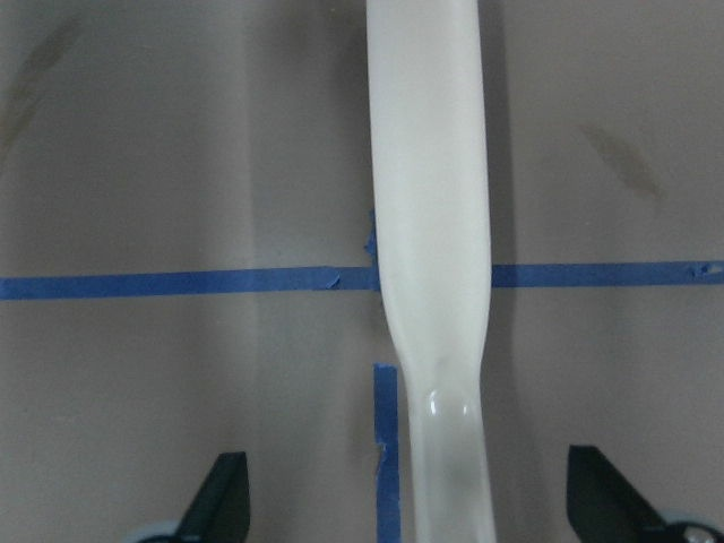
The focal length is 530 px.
what correction lines the end effector up with the brush handle seen at (423, 42)? horizontal and vertical
(in inches)
Right: 0.4 inches, up: 5.3 inches
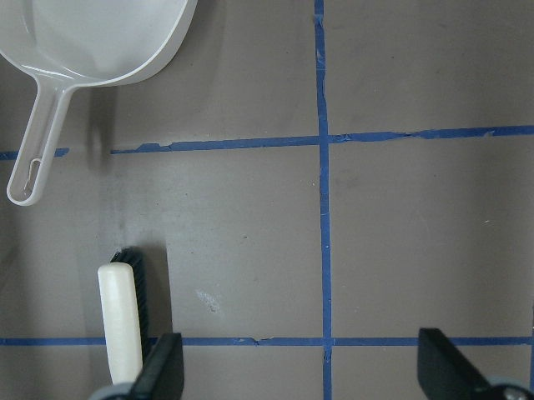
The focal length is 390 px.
what correction lines the end effector up with the dustpan handle seen at (37, 147)? horizontal and vertical
(in inches)
Left: 9.7 inches, up: 3.3 inches
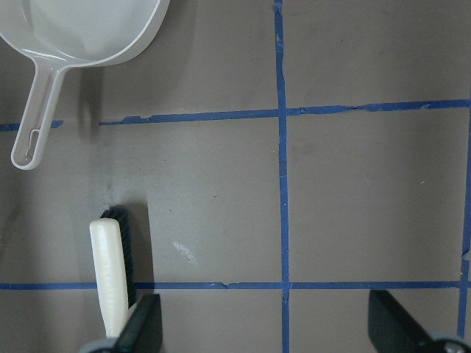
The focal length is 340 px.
what correction lines the end effector up with the dustpan handle seen at (34, 126)? horizontal and vertical
(in inches)
Left: 9.9 inches, up: 3.5 inches
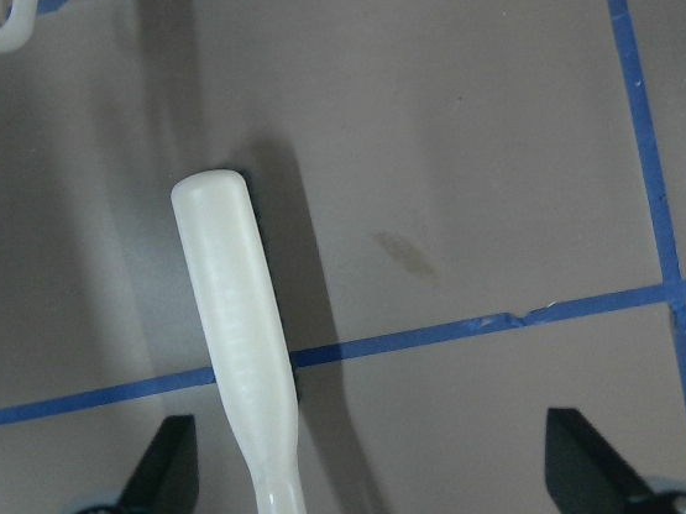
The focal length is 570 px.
what correction lines the end effector up with the brush handle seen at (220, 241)? horizontal and vertical
(in inches)
Left: 2.5 inches, up: 1.3 inches
